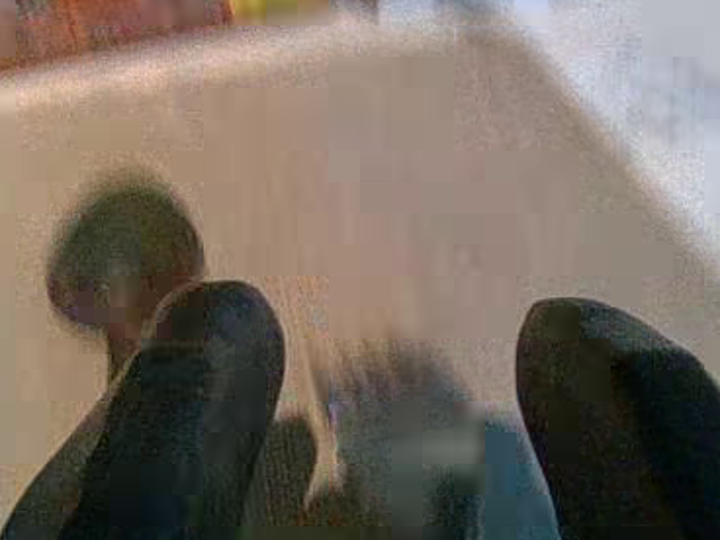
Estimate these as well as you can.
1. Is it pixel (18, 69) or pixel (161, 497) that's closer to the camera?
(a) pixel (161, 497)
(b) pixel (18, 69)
(a) pixel (161, 497)
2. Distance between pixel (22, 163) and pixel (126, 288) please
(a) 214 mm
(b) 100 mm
(b) 100 mm
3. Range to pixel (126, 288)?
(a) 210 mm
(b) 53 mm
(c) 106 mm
(a) 210 mm
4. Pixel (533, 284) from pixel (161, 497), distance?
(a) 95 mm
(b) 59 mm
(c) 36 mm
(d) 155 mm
(d) 155 mm
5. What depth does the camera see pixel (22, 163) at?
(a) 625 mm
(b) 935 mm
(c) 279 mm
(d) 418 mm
(c) 279 mm
